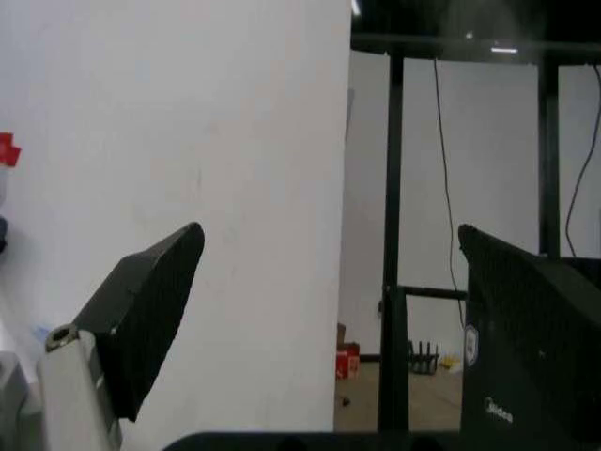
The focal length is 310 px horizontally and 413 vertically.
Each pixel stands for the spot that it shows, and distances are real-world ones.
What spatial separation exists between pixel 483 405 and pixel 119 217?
0.538 m

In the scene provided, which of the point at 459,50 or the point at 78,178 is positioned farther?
the point at 459,50

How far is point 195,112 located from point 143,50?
101 mm

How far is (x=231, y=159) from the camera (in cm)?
48.8

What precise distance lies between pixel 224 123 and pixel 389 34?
66.4 cm

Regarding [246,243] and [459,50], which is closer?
[246,243]

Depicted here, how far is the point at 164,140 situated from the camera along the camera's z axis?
1.507 ft

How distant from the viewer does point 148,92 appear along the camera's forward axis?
0.455m

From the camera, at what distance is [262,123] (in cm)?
50.7

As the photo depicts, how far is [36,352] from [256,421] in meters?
0.303

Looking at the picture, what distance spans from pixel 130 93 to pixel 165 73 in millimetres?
55

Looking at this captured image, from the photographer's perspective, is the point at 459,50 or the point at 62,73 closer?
the point at 62,73

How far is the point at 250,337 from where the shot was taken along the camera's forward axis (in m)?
0.482

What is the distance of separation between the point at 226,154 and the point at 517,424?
469mm

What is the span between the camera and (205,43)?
48.4 cm

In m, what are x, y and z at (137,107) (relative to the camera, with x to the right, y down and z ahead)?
(-0.238, -0.136, 0.450)

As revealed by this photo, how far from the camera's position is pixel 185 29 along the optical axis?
0.476 m

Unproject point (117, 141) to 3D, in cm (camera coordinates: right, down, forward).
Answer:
(-26.2, -9.6, 43.9)

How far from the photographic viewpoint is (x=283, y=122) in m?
0.518

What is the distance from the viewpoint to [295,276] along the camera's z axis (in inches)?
20.09

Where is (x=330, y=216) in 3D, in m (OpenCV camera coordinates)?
(0.057, -0.016, 0.535)
